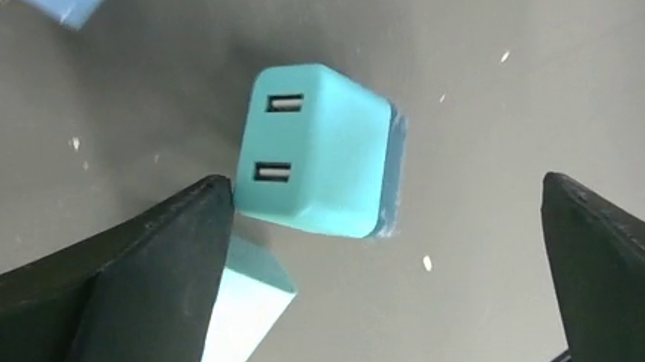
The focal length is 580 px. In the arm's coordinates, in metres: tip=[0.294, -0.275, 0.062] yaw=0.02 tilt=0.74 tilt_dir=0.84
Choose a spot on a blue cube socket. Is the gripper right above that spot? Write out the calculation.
Blue cube socket: at (322, 139)
Spot straight below the gripper: (374, 181)
Offset right in the picture ≈ -0.014 m
Offset up in the picture ≈ 0.015 m
Picture right, in the arm's axes = (cos(yaw), sin(yaw)) = (cos(0.02), sin(0.02)) = (1.000, 0.020)
Picture up, in the arm's axes = (-sin(yaw), cos(yaw)) = (-0.020, 1.000)
Move = offset right × picture right + offset up × picture up = -0.014 × (1.000, 0.020) + 0.015 × (-0.020, 1.000) = (-0.014, 0.015) m
Target = tip + move = (0.294, -0.275) + (-0.014, 0.015) = (0.280, -0.260) m
Distance to move = √((-0.014)² + 0.015²) = 0.021 m
Lined up (within 0.02 m)? 0.021 ≥ 0.02, so no
